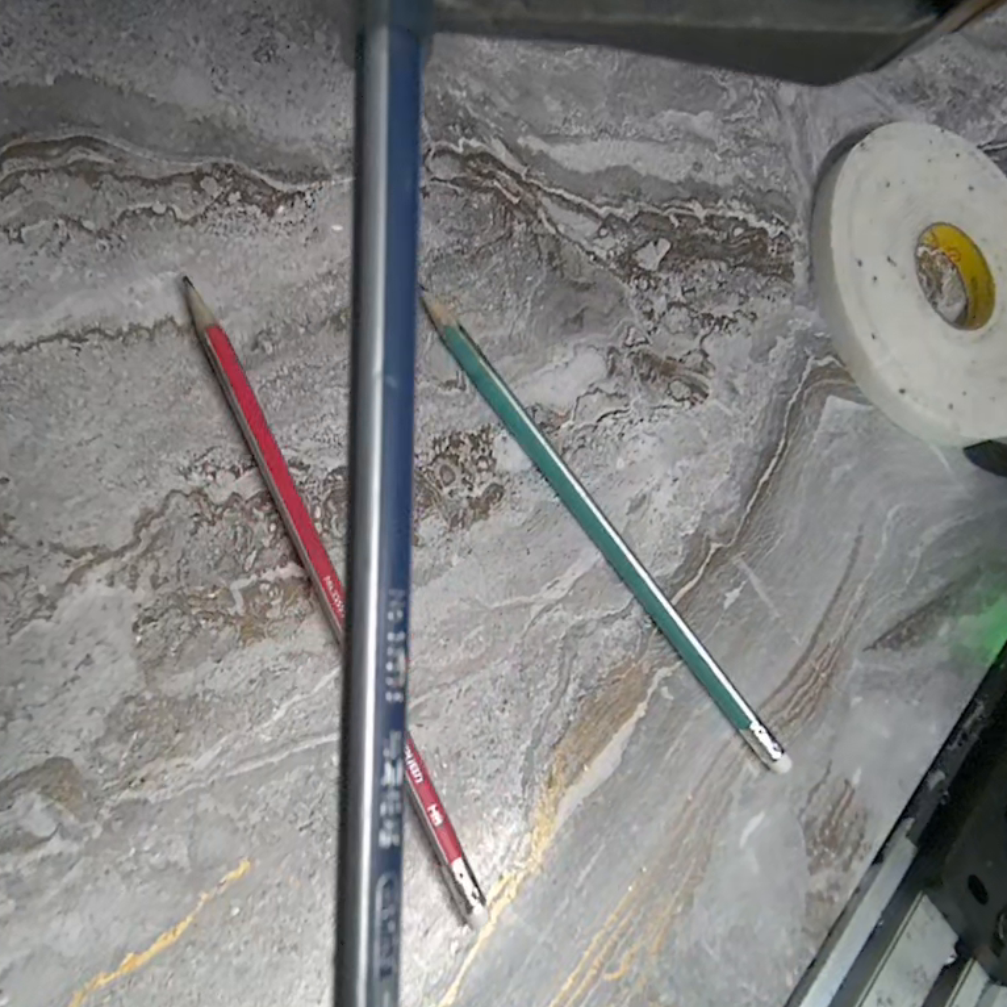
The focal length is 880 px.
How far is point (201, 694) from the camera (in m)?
0.228
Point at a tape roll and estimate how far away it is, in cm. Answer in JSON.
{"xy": [932, 278], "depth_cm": 35.0}
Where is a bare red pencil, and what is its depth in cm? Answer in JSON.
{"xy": [204, 322], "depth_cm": 24.2}
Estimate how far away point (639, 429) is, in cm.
28.9
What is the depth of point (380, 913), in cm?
8.7
